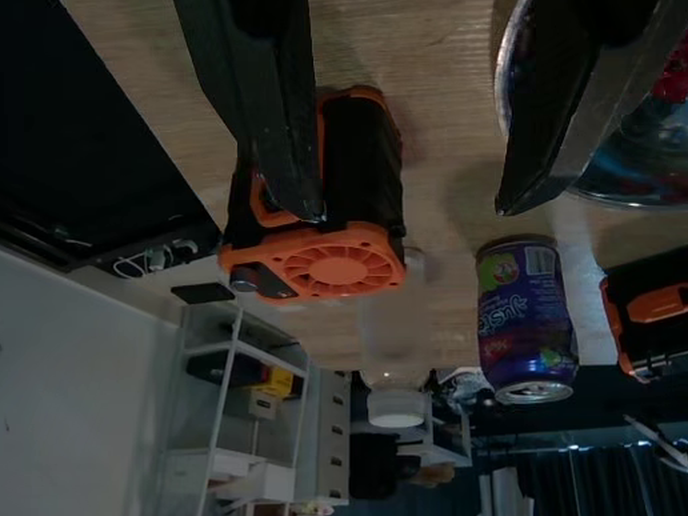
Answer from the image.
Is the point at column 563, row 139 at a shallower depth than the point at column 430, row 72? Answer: yes
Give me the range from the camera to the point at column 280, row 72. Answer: 69 millimetres from the camera.
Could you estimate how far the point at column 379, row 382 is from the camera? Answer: 307 millimetres, roughly.
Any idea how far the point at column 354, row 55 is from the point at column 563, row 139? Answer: About 146 millimetres, straight-line.
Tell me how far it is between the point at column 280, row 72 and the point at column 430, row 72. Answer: It comes to 156 millimetres.
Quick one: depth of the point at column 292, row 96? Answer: Roughly 76 millimetres.
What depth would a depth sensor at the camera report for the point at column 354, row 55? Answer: Somewhere near 205 millimetres.
